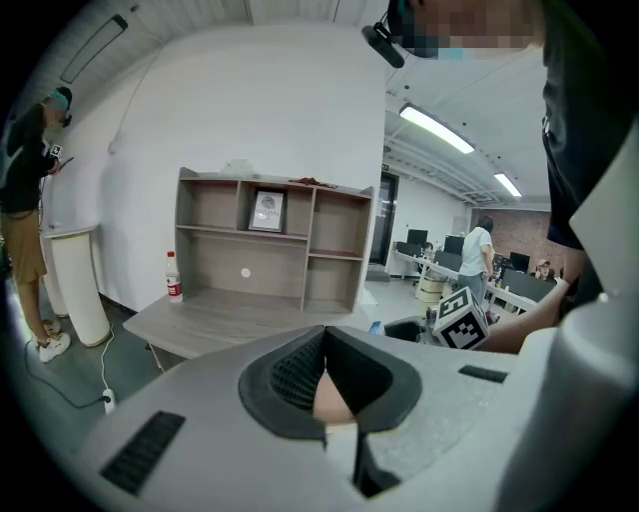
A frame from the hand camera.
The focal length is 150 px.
[INFO] point (227, 301) range from camera (cm): 62.6
[INFO] distance between point (278, 323) and point (429, 249) (cm): 305.1
[INFO] depth at point (278, 323) (cm): 55.1
[INFO] far object point (325, 228) vs point (405, 170): point (405, 170)
[INFO] point (292, 226) observed depth (cm): 71.0
[INFO] 3D dist point (292, 226) to point (227, 301) (cm): 47.4
